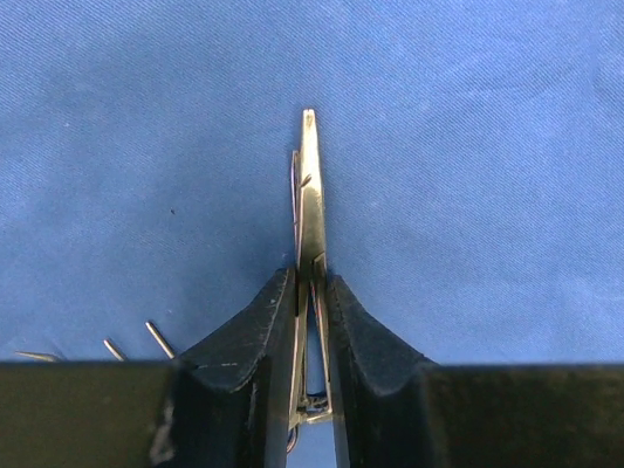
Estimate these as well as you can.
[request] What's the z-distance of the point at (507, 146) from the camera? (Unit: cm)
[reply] 13.5 centimetres
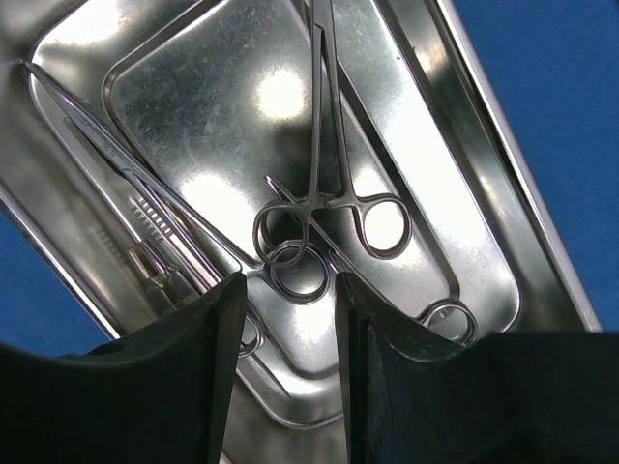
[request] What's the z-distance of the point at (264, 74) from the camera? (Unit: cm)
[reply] 15.6 centimetres
